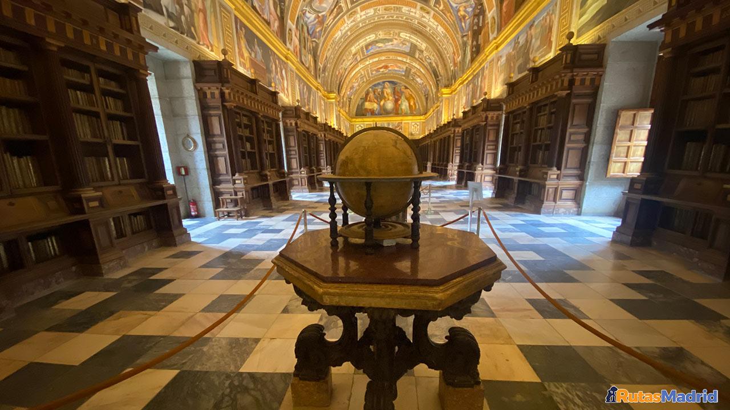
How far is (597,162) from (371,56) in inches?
1074

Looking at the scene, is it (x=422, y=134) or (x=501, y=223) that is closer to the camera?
(x=501, y=223)

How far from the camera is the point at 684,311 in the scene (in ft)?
9.91

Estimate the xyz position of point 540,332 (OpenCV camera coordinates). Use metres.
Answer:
(1.89, 1.38, 2.76)

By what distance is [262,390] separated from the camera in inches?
84.9

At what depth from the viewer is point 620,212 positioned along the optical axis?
7672 mm

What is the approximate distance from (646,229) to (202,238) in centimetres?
976

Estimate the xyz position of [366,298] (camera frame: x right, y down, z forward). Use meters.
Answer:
(0.01, 0.57, 1.58)

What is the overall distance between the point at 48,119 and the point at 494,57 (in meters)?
16.5

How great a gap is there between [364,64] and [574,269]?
1243 inches

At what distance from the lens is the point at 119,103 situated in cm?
518

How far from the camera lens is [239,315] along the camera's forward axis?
10.5 ft

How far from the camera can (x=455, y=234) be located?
2465 millimetres

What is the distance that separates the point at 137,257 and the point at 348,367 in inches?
204

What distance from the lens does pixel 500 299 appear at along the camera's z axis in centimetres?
344

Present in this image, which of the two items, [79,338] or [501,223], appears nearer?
[79,338]

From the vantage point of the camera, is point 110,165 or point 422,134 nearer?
point 110,165

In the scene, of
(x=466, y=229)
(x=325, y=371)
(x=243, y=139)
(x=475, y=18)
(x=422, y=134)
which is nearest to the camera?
(x=325, y=371)

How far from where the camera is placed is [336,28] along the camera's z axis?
19.5 m

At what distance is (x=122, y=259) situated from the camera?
464 cm

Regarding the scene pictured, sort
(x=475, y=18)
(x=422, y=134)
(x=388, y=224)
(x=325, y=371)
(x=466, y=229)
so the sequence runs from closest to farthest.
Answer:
(x=325, y=371)
(x=388, y=224)
(x=466, y=229)
(x=475, y=18)
(x=422, y=134)

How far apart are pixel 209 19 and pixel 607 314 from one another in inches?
458

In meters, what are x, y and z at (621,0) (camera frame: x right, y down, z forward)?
(6.28, -5.01, 6.26)
